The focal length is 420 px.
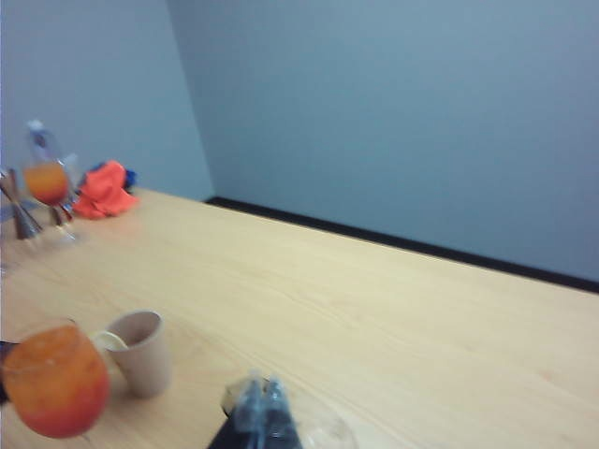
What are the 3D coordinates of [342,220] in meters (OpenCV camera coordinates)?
(0.198, -0.015, 2.258)

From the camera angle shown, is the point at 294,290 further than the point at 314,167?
No

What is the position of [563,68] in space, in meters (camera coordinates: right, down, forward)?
(0.812, -0.485, 1.339)

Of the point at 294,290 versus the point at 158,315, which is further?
the point at 294,290

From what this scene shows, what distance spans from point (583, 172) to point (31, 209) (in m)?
1.718

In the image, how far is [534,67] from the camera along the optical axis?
138.4cm

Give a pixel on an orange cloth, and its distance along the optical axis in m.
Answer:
[102, 190], 1.108 m

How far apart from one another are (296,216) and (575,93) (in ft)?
4.834

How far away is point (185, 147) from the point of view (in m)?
2.541

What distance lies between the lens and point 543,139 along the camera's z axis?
147.7 centimetres

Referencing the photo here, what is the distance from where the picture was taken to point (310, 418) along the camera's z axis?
19.83 inches

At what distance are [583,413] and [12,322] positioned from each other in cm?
85.8

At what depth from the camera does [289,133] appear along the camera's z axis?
2.167 metres

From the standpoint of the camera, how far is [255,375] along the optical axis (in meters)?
0.559

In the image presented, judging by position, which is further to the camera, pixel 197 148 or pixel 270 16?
pixel 197 148

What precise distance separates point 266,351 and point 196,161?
218.8cm

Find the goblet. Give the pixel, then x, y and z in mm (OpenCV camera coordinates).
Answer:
(52, 380), at (-211, 132, 358)

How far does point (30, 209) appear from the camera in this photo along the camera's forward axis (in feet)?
3.782

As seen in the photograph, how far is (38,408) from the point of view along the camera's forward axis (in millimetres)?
357
